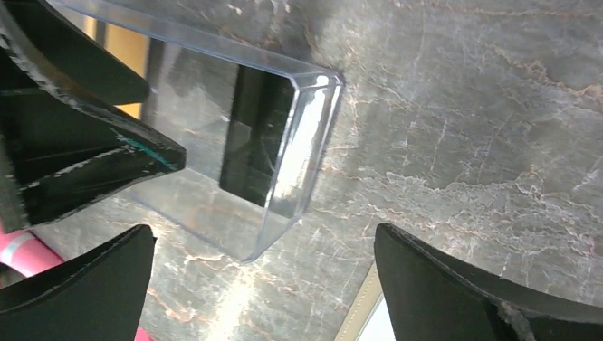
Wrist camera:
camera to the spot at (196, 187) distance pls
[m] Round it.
Around 0.27 m.
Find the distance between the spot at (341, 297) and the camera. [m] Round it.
Its depth is about 0.25 m.
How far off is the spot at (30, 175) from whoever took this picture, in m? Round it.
Depth: 0.15 m.
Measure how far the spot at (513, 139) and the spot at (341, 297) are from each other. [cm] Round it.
Best guess: 13 cm.
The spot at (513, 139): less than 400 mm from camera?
Yep
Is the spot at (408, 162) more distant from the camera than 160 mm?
Yep
